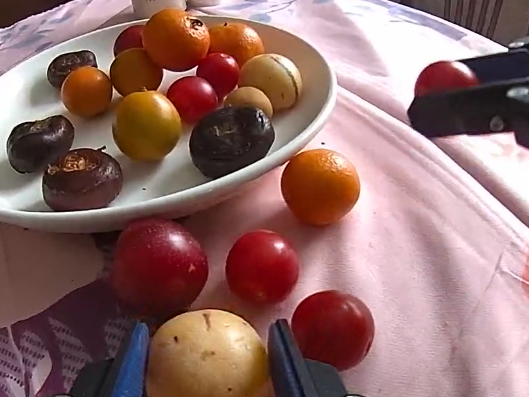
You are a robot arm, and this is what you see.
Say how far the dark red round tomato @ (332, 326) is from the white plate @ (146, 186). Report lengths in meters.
Estimated: 0.120 meters.
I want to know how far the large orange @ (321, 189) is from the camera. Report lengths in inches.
6.6 inches from the camera.
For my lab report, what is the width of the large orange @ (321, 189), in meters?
0.035 meters
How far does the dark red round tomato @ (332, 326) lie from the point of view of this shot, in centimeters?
Maybe 12.3 centimeters.
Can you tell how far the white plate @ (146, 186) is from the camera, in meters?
Looks like 0.202 meters.
